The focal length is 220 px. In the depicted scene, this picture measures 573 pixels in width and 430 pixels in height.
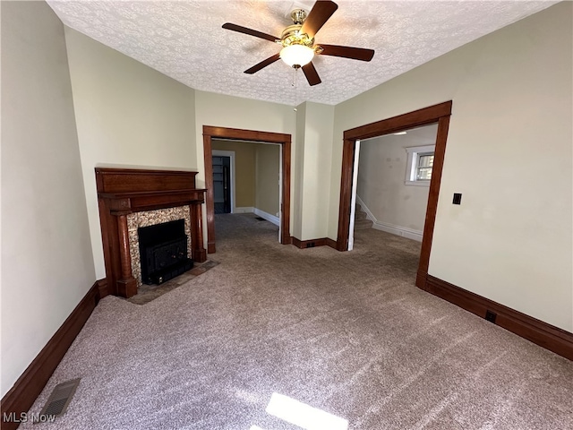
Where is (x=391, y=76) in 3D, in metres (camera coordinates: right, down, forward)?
(1.31, -1.73, 2.77)

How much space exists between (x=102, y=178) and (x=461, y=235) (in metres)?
3.67

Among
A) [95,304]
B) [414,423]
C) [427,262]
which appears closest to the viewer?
[414,423]

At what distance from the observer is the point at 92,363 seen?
1.53m

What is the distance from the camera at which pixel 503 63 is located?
1.87 m

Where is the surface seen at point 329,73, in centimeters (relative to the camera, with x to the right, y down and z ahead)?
(51, -170, 267)

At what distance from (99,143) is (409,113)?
3.40m

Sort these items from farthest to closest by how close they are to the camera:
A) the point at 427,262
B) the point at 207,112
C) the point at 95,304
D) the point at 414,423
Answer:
the point at 207,112 > the point at 427,262 > the point at 95,304 > the point at 414,423

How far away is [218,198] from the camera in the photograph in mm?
9000

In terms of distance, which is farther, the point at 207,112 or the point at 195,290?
the point at 207,112

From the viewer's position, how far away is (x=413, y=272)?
313 cm

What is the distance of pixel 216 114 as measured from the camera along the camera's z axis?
350cm

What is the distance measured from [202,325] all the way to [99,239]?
1438 millimetres

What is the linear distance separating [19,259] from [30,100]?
1.03 meters

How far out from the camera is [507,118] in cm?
188

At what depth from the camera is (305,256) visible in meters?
3.72

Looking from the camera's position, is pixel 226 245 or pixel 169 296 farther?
pixel 226 245

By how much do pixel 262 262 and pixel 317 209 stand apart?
1.46m

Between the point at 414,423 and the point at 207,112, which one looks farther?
the point at 207,112

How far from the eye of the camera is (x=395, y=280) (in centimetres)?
288

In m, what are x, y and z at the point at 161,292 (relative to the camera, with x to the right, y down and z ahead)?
(-1.40, 0.87, 2.48)

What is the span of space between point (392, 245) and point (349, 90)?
9.86ft

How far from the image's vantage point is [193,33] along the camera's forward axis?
6.43 feet
